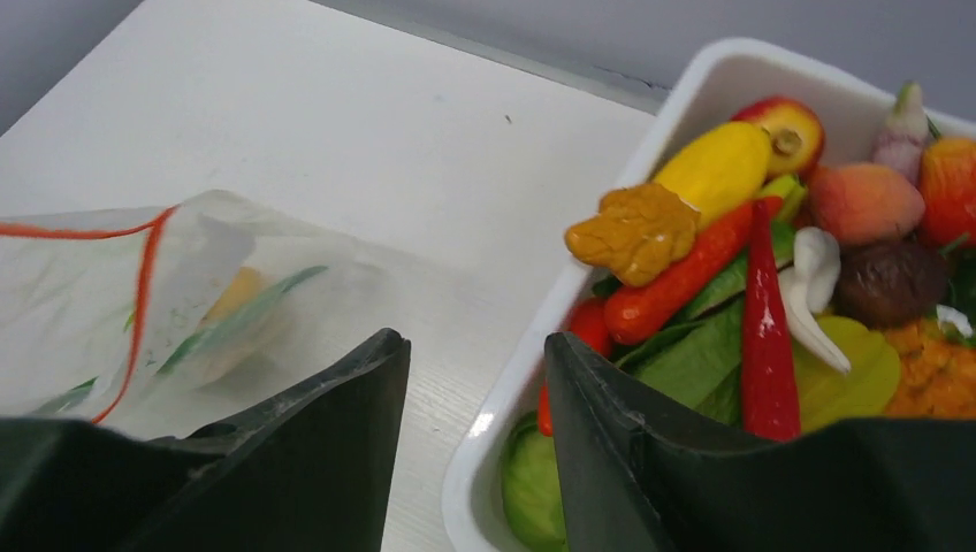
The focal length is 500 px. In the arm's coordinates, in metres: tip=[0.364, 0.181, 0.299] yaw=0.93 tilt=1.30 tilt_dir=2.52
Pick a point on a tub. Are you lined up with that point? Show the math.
Tub: pixel (483, 461)
Spot straight below the gripper: (492, 411)
Offset right in the picture: about -0.005 m
Offset up in the picture: about -0.026 m
Picture right, in the arm's axes = (cos(yaw), sin(yaw)) = (cos(0.93), sin(0.93)) = (0.598, 0.802)
Picture up, in the arm's axes = (-sin(yaw), cos(yaw)) = (-0.802, 0.598)
Move = offset right * picture right + offset up * picture up = -0.005 * (0.598, 0.802) + (-0.026) * (-0.802, 0.598) = (0.018, -0.020) m
New position = tip + move = (0.364, 0.181) + (0.018, -0.020) = (0.382, 0.161) m
Length of the move = sqrt(0.018^2 + (-0.020)^2) = 0.027 m
Lined up (within 0.02 m)? 0.027 >= 0.02, so no
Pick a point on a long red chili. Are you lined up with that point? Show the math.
Long red chili: pixel (765, 322)
Spot straight below the gripper: (492, 411)
Offset right in the picture: about 0.166 m
Offset up in the picture: about 0.052 m
Picture right, in the arm's axes = (cos(yaw), sin(yaw)) = (cos(0.93), sin(0.93)) = (0.598, 0.802)
Picture up, in the arm's axes = (-sin(yaw), cos(yaw)) = (-0.802, 0.598)
Move = offset right * picture right + offset up * picture up = 0.166 * (0.598, 0.802) + 0.052 * (-0.802, 0.598) = (0.058, 0.164) m
New position = tip + move = (0.364, 0.181) + (0.058, 0.164) = (0.422, 0.345) m
Length of the move = sqrt(0.058^2 + 0.164^2) = 0.174 m
Lined up (within 0.02 m)? 0.174 >= 0.02, so no
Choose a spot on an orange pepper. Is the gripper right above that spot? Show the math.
Orange pepper: pixel (673, 281)
Spot straight below the gripper: (492, 411)
Offset right in the picture: about 0.116 m
Offset up in the picture: about 0.082 m
Picture right, in the arm's axes = (cos(yaw), sin(yaw)) = (cos(0.93), sin(0.93)) = (0.598, 0.802)
Picture up, in the arm's axes = (-sin(yaw), cos(yaw)) = (-0.802, 0.598)
Move = offset right * picture right + offset up * picture up = 0.116 * (0.598, 0.802) + 0.082 * (-0.802, 0.598) = (0.004, 0.142) m
New position = tip + move = (0.364, 0.181) + (0.004, 0.142) = (0.368, 0.323) m
Length of the move = sqrt(0.004^2 + 0.142^2) = 0.142 m
Lined up (within 0.02 m)? 0.142 >= 0.02, so no
